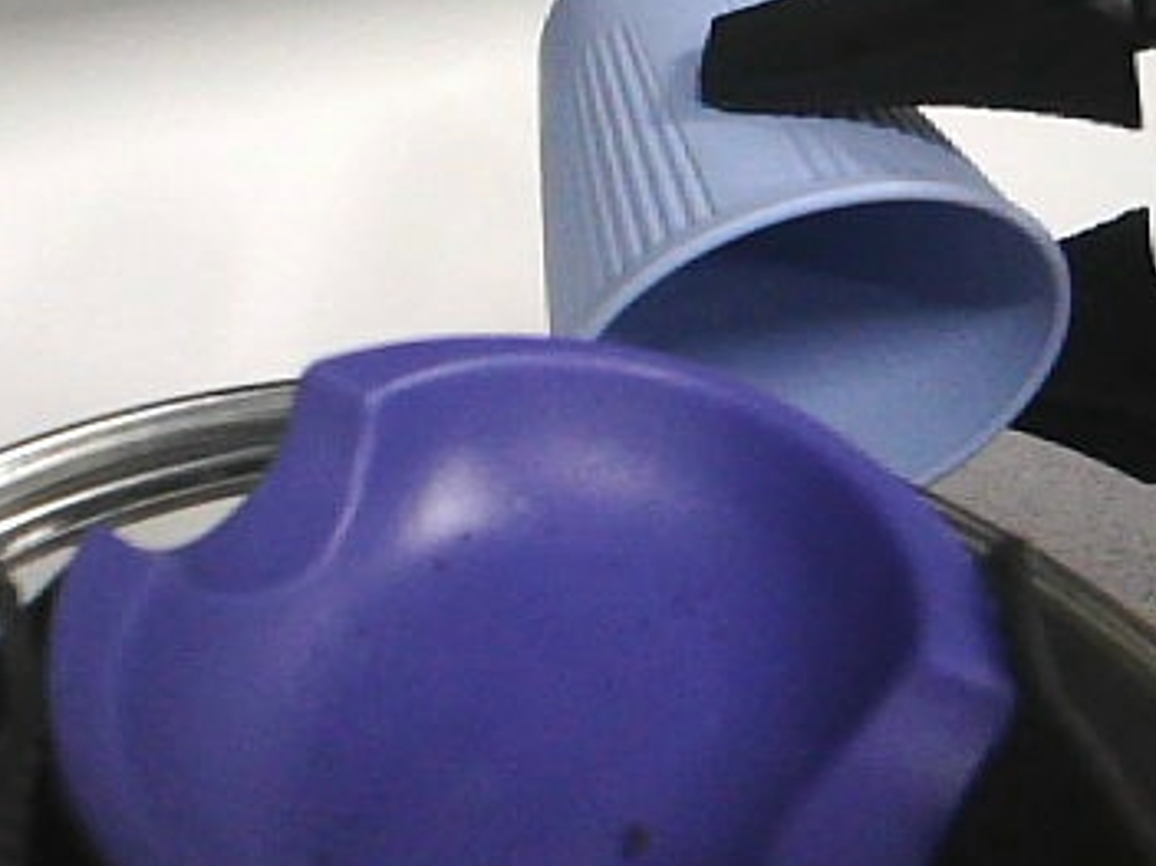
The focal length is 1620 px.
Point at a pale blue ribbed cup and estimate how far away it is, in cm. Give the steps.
Location: (841, 261)
Edges: (544, 38), (977, 448)
Apparent size = sqrt((977 - 544)**2 + (448 - 38)**2) = 596 px
True size ~ 12.0 cm
Depth = focal length * true size / apparent size = 1620 * 12.0 / 596 = 32.6 cm
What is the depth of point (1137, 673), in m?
0.097
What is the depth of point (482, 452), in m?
0.119
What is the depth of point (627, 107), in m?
0.291
